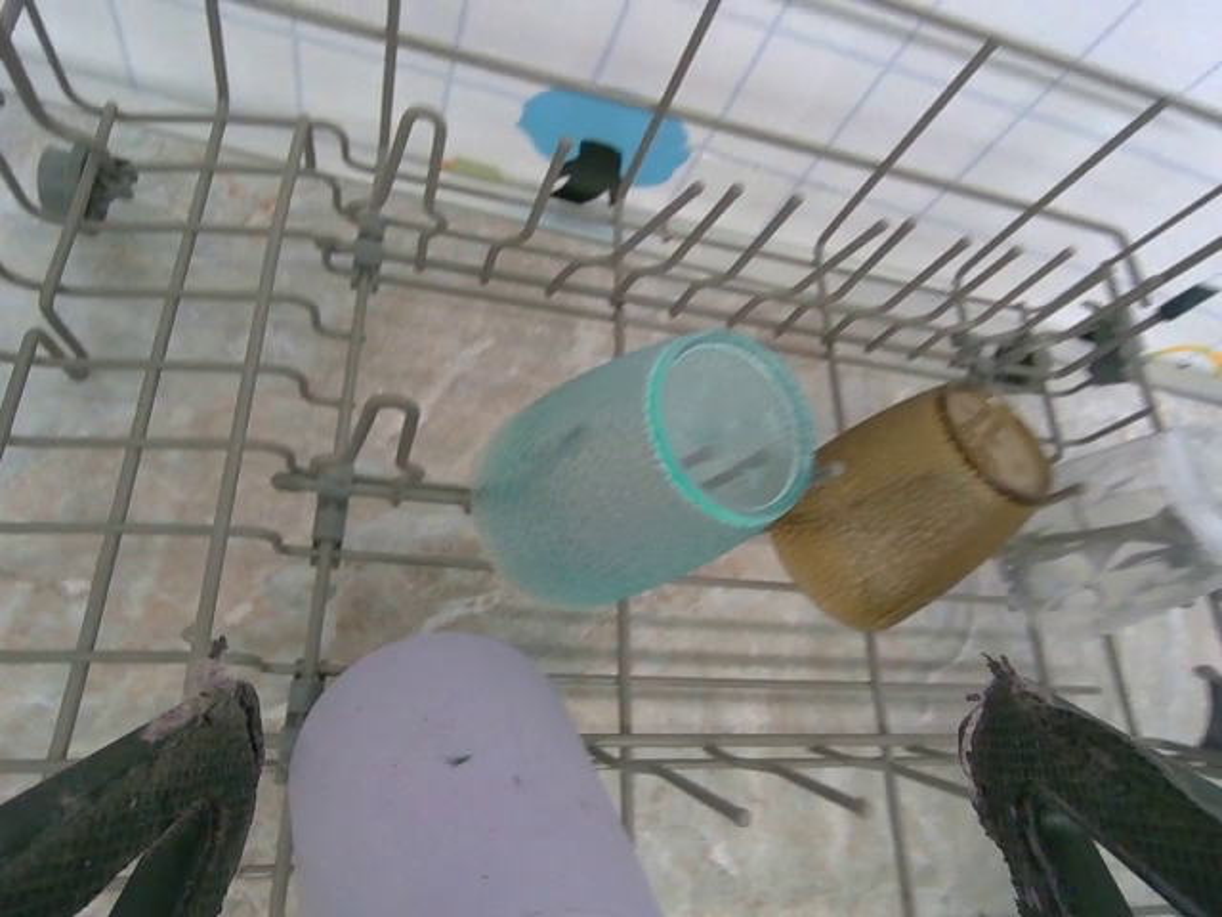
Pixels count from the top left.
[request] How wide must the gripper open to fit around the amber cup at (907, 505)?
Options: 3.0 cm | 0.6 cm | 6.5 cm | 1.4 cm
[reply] 6.5 cm
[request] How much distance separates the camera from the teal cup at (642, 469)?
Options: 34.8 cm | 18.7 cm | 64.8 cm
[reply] 18.7 cm
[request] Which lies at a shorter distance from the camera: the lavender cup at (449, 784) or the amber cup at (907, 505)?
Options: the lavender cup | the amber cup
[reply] the lavender cup
